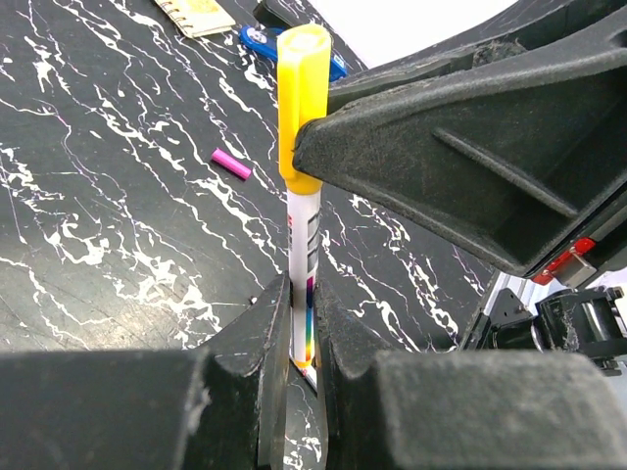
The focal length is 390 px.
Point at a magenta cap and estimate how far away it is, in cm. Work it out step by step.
Position in the image: (220, 157)
Opposite edges: (214, 153), (249, 175)
Span in the image = √((249 - 214)² + (175 - 153)²) = 41 px
Real span ≈ 4.2 cm
Distance = focal length · real span / span in the image = 390 · 4.2 / 41 = 40.0 cm
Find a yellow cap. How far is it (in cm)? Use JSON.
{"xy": [304, 46], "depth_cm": 8.4}
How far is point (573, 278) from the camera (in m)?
0.116
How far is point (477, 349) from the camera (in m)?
0.457
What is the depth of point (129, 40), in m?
0.410
